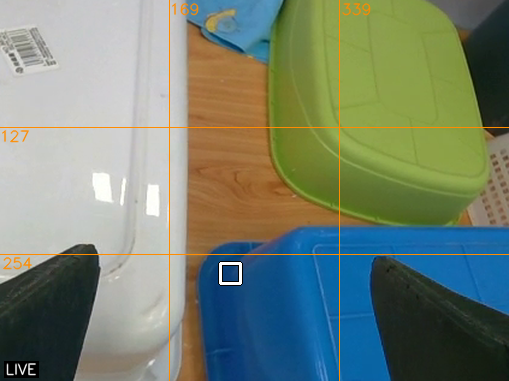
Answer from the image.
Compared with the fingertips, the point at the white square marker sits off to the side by 6 mm left.
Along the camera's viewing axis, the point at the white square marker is 410 mm out.
